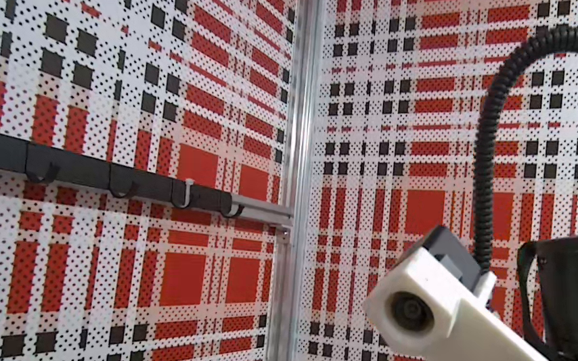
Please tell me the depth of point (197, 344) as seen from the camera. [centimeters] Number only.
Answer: 74.2
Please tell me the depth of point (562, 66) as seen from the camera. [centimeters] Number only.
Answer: 64.5
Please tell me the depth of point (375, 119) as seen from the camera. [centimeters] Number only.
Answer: 82.9
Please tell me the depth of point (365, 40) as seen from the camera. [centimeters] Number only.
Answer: 86.6
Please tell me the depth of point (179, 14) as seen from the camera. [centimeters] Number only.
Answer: 71.1
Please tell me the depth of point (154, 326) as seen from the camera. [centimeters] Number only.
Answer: 68.7
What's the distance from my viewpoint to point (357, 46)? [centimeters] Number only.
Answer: 87.5
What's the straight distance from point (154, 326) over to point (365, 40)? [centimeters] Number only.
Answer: 56.1
